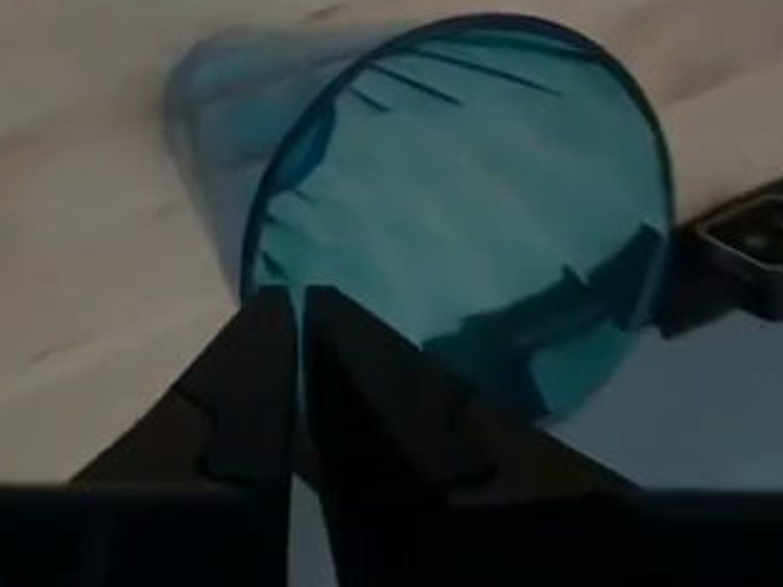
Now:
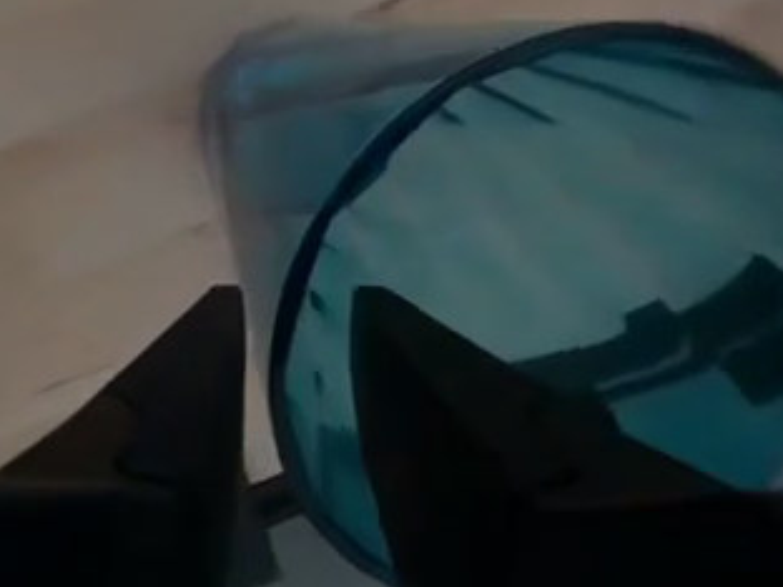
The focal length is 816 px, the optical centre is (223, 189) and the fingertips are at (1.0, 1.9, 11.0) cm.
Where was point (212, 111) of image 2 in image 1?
[176, 104]
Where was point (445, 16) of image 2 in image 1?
[366, 17]
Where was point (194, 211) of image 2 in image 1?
[163, 195]
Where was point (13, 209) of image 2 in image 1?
[2, 197]
